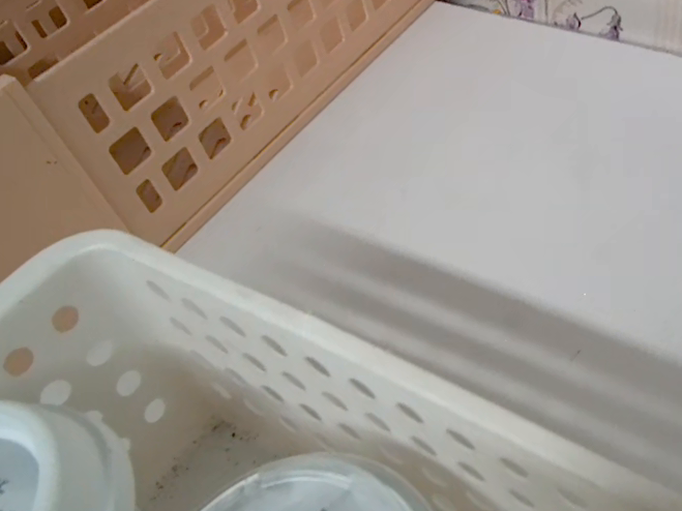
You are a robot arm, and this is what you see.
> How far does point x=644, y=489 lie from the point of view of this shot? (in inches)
5.1 inches or so.
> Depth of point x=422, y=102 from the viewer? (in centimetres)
Somewhere near 36.7 centimetres.
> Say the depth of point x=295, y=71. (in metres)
It's about 0.365 metres away.
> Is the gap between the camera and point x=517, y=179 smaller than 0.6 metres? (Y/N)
Y
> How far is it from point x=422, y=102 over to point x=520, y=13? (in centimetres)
Around 11.7 centimetres.
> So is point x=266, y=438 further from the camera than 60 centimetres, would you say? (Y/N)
N
